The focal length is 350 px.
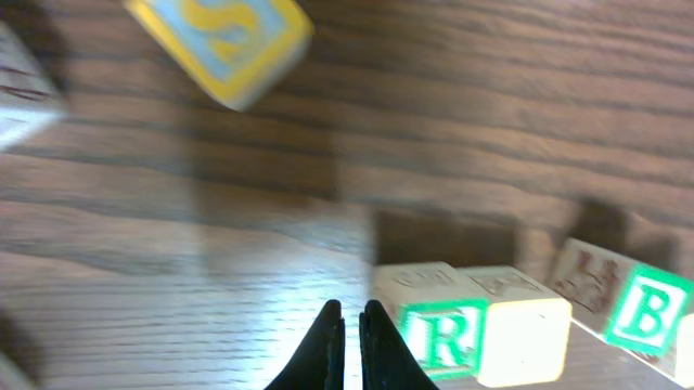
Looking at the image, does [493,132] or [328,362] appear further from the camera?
[493,132]

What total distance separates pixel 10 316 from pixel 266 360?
8.4 centimetres

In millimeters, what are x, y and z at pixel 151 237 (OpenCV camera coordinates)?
(-66, 14, 117)

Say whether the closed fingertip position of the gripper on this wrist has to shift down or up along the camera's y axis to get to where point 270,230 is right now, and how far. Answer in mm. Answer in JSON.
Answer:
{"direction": "up", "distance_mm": 21}

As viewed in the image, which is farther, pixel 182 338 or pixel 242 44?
pixel 182 338

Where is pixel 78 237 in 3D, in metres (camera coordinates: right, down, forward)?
(-0.088, 0.014, 0.113)

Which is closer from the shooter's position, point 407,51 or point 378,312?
point 378,312

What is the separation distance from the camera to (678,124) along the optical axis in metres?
0.149

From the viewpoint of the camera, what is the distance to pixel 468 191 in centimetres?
13.6

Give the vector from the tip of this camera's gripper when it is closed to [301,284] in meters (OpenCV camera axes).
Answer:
(-0.017, -0.001, 0.034)

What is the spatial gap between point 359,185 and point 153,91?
7.3 centimetres

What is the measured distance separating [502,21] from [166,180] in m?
0.130

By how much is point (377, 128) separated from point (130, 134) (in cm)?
8.1

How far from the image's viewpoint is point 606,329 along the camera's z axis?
12.1 cm

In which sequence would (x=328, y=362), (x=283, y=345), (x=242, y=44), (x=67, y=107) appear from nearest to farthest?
(x=328, y=362) < (x=242, y=44) < (x=67, y=107) < (x=283, y=345)

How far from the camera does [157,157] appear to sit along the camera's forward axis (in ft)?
0.371

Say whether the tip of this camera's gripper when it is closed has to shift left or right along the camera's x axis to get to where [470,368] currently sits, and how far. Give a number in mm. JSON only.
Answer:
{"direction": "right", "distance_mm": 39}

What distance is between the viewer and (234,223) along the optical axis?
12.1 centimetres

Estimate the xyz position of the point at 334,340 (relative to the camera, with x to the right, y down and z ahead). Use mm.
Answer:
(-3, 30, 72)

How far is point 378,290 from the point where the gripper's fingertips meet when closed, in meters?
0.032

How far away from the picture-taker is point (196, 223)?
0.119 metres

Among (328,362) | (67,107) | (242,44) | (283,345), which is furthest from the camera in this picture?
(283,345)

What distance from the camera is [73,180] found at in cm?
11.0

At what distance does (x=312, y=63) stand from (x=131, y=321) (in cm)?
10.8

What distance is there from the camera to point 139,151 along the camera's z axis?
0.112 m

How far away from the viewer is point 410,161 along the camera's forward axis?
129 millimetres

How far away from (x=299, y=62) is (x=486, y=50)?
0.222 feet
